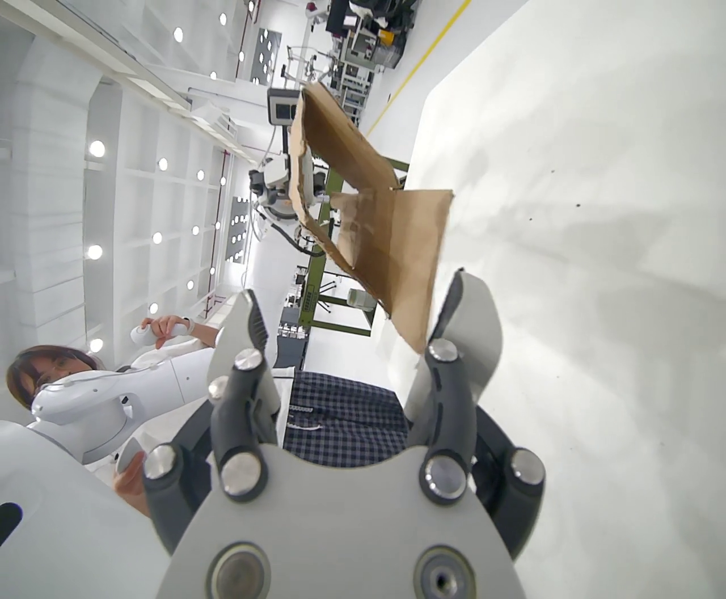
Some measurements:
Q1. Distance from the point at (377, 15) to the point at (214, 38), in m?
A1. 4.04 m

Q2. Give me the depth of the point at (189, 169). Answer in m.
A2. 5.80 m

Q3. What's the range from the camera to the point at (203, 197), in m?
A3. 6.46 m

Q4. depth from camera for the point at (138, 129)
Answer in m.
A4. 4.31 m

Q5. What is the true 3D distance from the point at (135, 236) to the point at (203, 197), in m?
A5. 2.22 m

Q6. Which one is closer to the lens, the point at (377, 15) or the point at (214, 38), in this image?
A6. the point at (377, 15)

